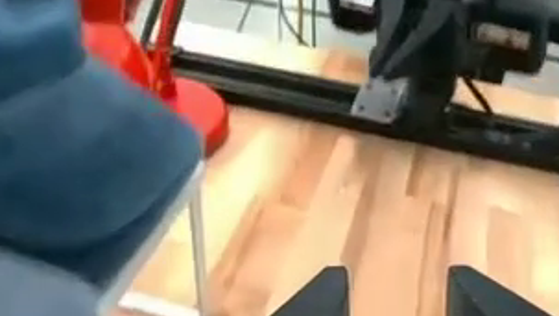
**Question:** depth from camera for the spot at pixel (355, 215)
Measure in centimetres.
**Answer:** 60.0cm or so.

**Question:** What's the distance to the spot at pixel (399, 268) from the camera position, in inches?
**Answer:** 21.4in or so.

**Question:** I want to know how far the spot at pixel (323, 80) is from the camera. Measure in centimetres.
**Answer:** 76.9cm.

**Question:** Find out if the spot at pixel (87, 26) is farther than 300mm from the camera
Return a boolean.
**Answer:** true

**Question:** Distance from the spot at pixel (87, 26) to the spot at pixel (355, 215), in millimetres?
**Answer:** Somewhere around 303mm.

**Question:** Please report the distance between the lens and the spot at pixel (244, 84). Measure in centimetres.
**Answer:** About 77.6cm.

